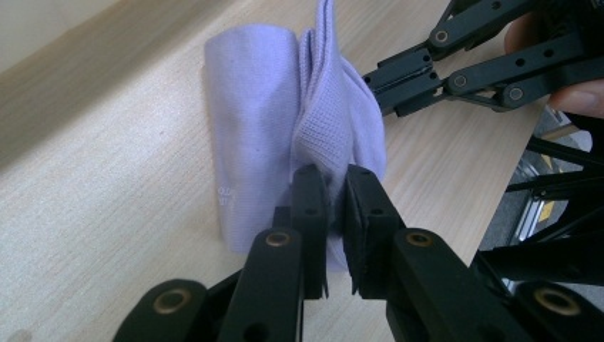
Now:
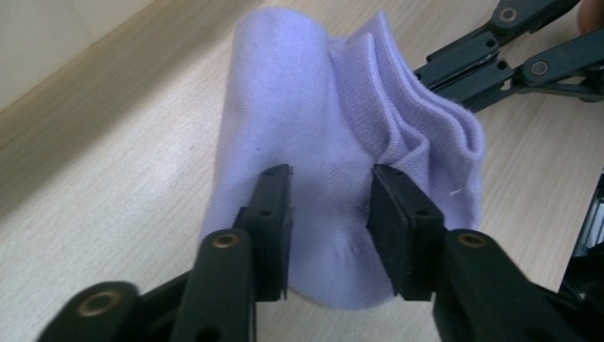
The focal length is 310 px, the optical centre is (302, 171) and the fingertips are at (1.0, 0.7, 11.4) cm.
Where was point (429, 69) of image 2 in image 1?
[378, 74]
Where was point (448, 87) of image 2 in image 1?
[391, 89]
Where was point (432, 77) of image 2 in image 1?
[379, 81]
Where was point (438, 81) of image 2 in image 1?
[383, 85]
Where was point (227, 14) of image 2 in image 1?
[198, 12]
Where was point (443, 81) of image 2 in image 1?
[387, 86]
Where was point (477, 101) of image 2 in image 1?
[413, 104]
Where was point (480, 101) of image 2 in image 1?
[416, 104]
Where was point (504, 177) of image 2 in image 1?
[435, 174]
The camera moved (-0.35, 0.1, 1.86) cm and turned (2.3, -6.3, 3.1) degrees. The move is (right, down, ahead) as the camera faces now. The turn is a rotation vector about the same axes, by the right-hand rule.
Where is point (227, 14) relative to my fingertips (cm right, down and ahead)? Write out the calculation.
Same point in image 1: (198, 12)
Lens distortion: small
Without the rotation = (198, 12) rotated by (-2.3, 6.3, -3.1) degrees = (229, 37)
Parallax in y = 37 − 14 = 23 px
Pixels from centre = 37 − 171 = -134 px
Depth = (focal length × move down − pixels from centre × move ahead) ÷ parallax = (310 × 0.1 − (-134) × 1.86) ÷ 23 = (31 − (-249.24)) ÷ 23 = 280.24 ÷ 23 = 12.2 cm
Right of the camera = (x − centre x) × depth ÷ focal length = (227 − 302) × 12.2 ÷ 310 = -3.0 cm
Down from the camera = (y − centre y) × depth ÷ focal length = (14 − 171) × 12.2 ÷ 310 = -6.2 cm
Offset = (right, down, depth) − fingertips = (-3.0, -6.2, 12.2) − (1.0, 0.7, 11.4) = (-4.0, -6.9, 0.8) cm
Between the fingers? no
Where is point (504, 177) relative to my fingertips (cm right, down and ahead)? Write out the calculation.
Same point in image 1: (435, 174)
Lens distortion: small, but the point shifts too little to triangulate reliably
Estimated depth ≈ 15.4 cm
Right of the camera ≈ 10.2 cm
Down from the camera ≈ 0.3 cm
Offset = (right, down, depth) − fingertips = (10.2, 0.3, 15.4) − (1.0, 0.7, 11.4) = (9.2, -0.4, 4.0) cm
Between the fingers? no
